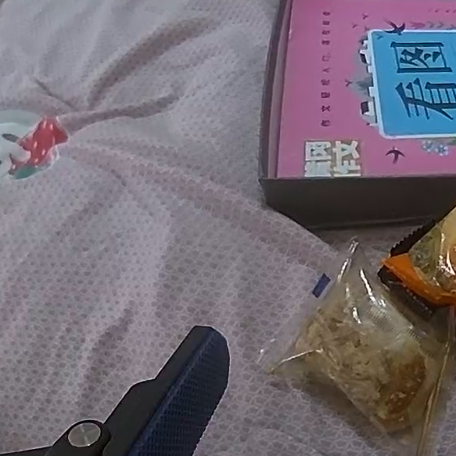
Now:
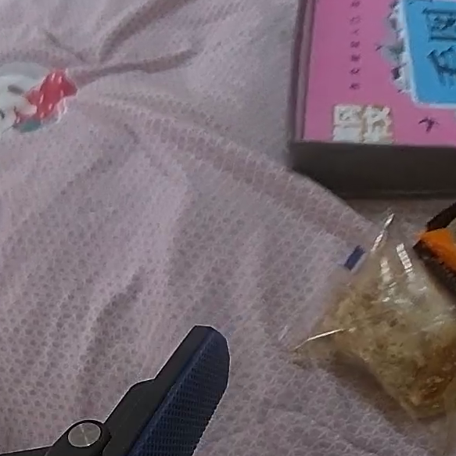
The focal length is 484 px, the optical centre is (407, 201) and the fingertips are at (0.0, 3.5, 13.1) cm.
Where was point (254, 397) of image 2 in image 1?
[236, 417]
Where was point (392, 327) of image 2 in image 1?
[357, 347]
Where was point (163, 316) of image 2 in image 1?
[152, 344]
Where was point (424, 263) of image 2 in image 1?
[388, 287]
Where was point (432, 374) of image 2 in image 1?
[396, 390]
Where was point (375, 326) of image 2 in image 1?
[341, 347]
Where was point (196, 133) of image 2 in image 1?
[177, 174]
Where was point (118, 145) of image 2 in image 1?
[107, 188]
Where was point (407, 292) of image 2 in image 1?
[369, 314]
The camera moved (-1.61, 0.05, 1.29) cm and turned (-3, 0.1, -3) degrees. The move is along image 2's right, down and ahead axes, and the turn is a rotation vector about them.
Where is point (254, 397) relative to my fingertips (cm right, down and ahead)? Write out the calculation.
In image 1: (236, 417)
Lens distortion: too large to triangulate
Depth by eye ≈ 16.2 cm
Right of the camera ≈ -5.6 cm
Down from the camera ≈ 7.2 cm
Offset = (right, down, depth) - fingertips = (-5.6, 7.2, 16.2) - (0.0, 3.5, 13.1) = (-5.6, 3.7, 3.1) cm
Between the fingers? no
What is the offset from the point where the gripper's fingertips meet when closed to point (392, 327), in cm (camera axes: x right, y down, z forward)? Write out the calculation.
In image 1: (357, 347)
Lens distortion: small
Without the rotation = (357, 347) rotated by (3, -0.1, 3) degrees = (350, 317)
Parallax in x = 350 - 392 = -42 px
Pixels from centre = 350 - 407 = -57 px
Depth = (focal length × move right - pixels from centre × move ahead) / parallax = (484 × (-1.61) - (-57) × 1.29) / (-42) = (-779.24 - (-73.53)) / (-42) = -705.71 / (-42) = 16.8 cm
Right of the camera = (x - centre x) × depth / focal length = (392 - 407) × 16.8 / 484 = -0.5 cm
Down from the camera = (y - centre y) × depth / focal length = (327 - 201) × 16.8 / 484 = 4.4 cm
Offset = (right, down, depth) - fingertips = (-0.5, 4.4, 16.8) - (0.0, 3.5, 13.1) = (-0.5, 0.9, 3.7) cm
Between the fingers? no
